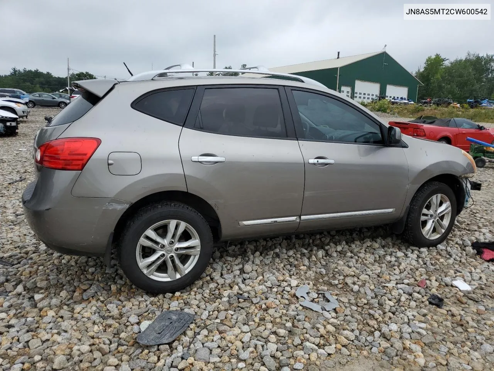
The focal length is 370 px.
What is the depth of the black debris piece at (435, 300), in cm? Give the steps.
Opposite edges: (427, 298), (443, 304)
Real size ≈ 14.8 cm
Size in pixels = √((443 - 427)² + (304 - 298)²) = 17 px
Distance from the camera = focal length × real size / size in pixels = 370 × 14.8 / 17 = 322.1 cm
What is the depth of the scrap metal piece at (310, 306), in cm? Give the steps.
Opposite edges: (299, 302), (322, 309)
Real size ≈ 19.9 cm
Size in pixels = √((322 - 299)² + (309 - 302)²) = 24 px
Distance from the camera = focal length × real size / size in pixels = 370 × 19.9 / 24 = 306.8 cm
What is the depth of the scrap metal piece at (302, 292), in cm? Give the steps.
Opposite edges: (304, 284), (304, 299)
Real size ≈ 13.7 cm
Size in pixels = 299 - 284 = 15 px
Distance from the camera = focal length × real size / size in pixels = 370 × 13.7 / 15 = 337.9 cm
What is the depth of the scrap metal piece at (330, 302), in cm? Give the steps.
Opposite edges: (328, 291), (328, 311)
Real size ≈ 16.7 cm
Size in pixels = 311 - 291 = 20 px
Distance from the camera = focal length × real size / size in pixels = 370 × 16.7 / 20 = 308.9 cm
